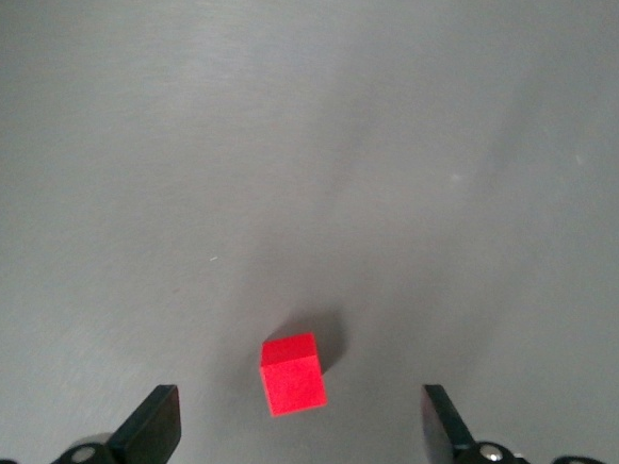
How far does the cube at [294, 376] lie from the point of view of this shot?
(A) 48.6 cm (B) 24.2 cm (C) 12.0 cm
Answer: (B)
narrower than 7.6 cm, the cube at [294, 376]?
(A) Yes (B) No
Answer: (A)
